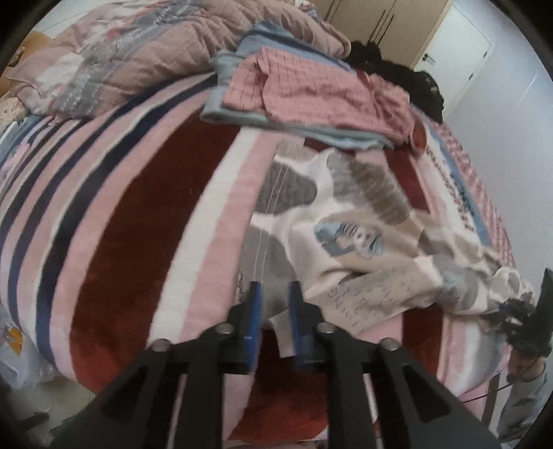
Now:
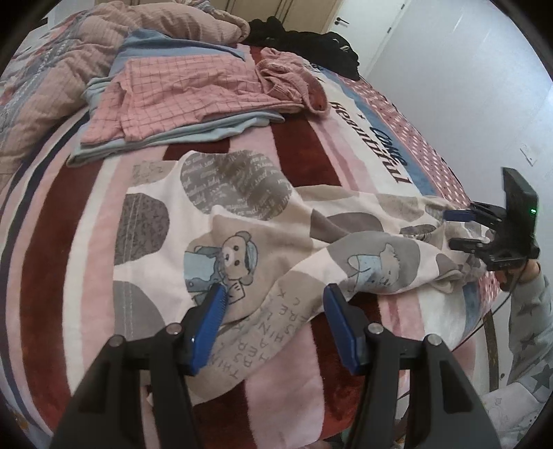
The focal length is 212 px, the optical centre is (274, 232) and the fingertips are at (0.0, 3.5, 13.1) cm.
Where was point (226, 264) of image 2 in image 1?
[355, 242]
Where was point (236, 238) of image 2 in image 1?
[372, 230]
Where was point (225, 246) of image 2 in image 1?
[359, 229]
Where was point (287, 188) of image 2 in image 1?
[407, 207]
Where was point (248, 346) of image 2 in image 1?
[368, 304]
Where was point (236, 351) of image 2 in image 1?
[357, 304]
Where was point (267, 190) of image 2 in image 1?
[394, 203]
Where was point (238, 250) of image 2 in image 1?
[369, 237]
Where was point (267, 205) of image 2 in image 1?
[390, 214]
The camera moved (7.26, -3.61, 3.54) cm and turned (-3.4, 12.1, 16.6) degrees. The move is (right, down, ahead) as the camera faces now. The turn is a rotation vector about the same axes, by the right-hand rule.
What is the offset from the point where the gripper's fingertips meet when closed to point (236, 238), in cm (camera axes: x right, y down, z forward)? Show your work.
In image 1: (372, 230)
Lens distortion: too large to triangulate
Depth by eye ≈ 15.5 cm
Right of the camera = (x - centre x) * depth / focal length = (236 - 274) * 15.5 / 212 = -2.8 cm
Down from the camera = (y - centre y) * depth / focal length = (238 - 232) * 15.5 / 212 = 0.4 cm
From the fingertips = (right, down, depth) - fingertips = (-2.8, 0.4, 15.5) - (0.0, 3.5, 13.1) = (-2.8, -3.1, 2.4) cm
Is that point where the fingertips would close? no
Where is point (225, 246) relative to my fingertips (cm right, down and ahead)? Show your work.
In image 1: (359, 229)
Lens distortion: too large to triangulate
Depth by eye ≈ 15.3 cm
Right of the camera ≈ -3.7 cm
Down from the camera ≈ 1.0 cm
From the fingertips = (right, down, depth) - fingertips = (-3.7, 1.0, 15.3) - (0.0, 3.5, 13.1) = (-3.7, -2.5, 2.2) cm
Is that point where the fingertips would close? no
